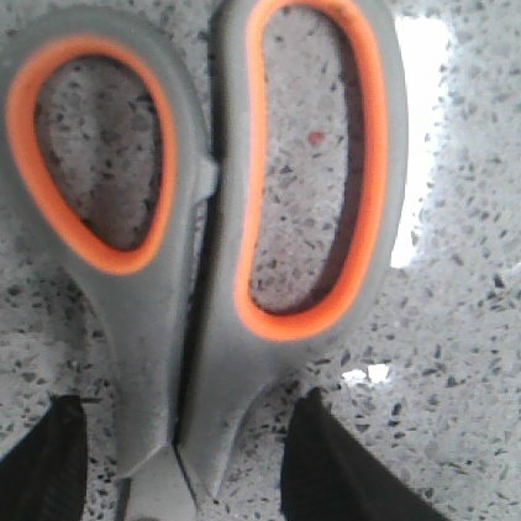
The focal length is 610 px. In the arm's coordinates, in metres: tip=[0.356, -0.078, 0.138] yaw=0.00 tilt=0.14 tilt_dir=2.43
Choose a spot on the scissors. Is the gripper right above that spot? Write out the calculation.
Scissors: at (191, 366)
Where the gripper would land: (190, 417)
Offset right in the image ≈ -0.001 m
Offset up in the image ≈ 0.011 m
Image right, in the arm's axes = (cos(yaw), sin(yaw)) = (cos(0.00), sin(0.00)) = (1.000, 0.000)
Image up, in the arm's axes = (-sin(yaw), cos(yaw)) = (0.000, 1.000)
Move = offset right × image right + offset up × image up = -0.001 × (1.000, 0.000) + 0.011 × (0.000, 1.000) = (-0.001, 0.011) m
Target = tip + move = (0.356, -0.078) + (-0.001, 0.011) = (0.355, -0.067) m
Length of the move = √((-0.001)² + 0.011²) = 0.011 m
Lined up (within 0.02 m)? 0.011 < 0.02, so yes
